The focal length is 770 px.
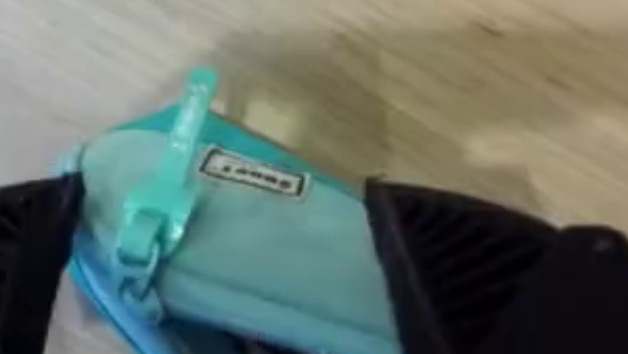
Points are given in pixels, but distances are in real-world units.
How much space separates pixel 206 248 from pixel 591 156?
0.146m

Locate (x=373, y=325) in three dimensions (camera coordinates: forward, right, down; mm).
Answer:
(202, 15, 38)

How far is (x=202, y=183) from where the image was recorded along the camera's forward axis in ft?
0.708

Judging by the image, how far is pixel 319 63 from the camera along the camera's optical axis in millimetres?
278

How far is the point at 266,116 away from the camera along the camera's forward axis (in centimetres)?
27.9

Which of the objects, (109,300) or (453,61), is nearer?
(109,300)

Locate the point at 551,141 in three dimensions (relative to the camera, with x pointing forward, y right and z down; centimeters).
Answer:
(28.0, 8.2, -1.3)

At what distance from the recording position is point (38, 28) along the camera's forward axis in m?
0.276

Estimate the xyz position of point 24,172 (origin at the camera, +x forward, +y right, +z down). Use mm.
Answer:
(280, -110, -1)

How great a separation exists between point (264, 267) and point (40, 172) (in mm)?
118

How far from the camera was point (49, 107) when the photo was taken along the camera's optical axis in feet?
0.913

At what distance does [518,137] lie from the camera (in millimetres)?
280

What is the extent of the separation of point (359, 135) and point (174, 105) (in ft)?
0.220

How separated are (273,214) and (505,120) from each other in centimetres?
10.5

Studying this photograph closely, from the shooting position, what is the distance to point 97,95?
27.8 centimetres

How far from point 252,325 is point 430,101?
0.382 ft

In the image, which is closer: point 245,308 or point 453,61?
point 245,308

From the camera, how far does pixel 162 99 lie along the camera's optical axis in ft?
0.913

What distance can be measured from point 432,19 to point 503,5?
2.5 centimetres

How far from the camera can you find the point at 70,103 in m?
0.278
